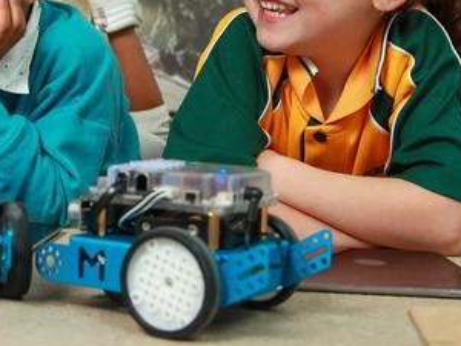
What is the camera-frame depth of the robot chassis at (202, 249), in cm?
97.7
